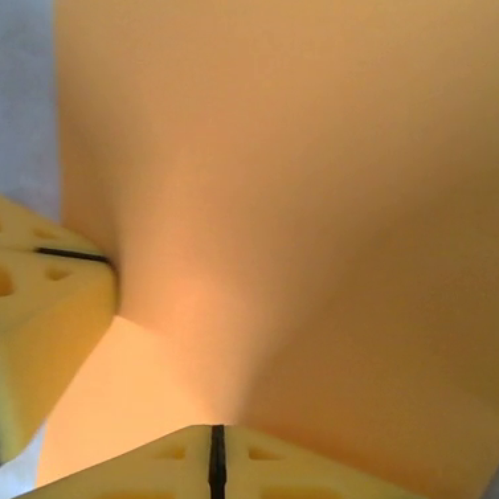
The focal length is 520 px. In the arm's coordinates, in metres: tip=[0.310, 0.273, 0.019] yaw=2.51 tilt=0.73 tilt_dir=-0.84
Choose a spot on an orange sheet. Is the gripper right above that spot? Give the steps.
Orange sheet: at (351, 148)
Where the gripper would land: (251, 427)
Offset right in the picture ≈ 0.016 m
Offset up in the picture ≈ 0.054 m
Picture right, in the arm's axes = (cos(yaw), sin(yaw)) = (cos(2.51), sin(2.51)) = (-0.807, 0.590)
Picture up, in the arm's axes = (-sin(yaw), cos(yaw)) = (-0.590, -0.807)
Move = offset right * picture right + offset up * picture up = 0.016 * (-0.807, 0.590) + 0.054 * (-0.590, -0.807) = (-0.045, -0.034) m
New position = tip + move = (0.310, 0.273) + (-0.045, -0.034) = (0.265, 0.239) m
Distance to move = sqrt((-0.045)^2 + (-0.034)^2) = 0.056 m
Lined up (within 0.02 m)? 0.056 >= 0.02, so no
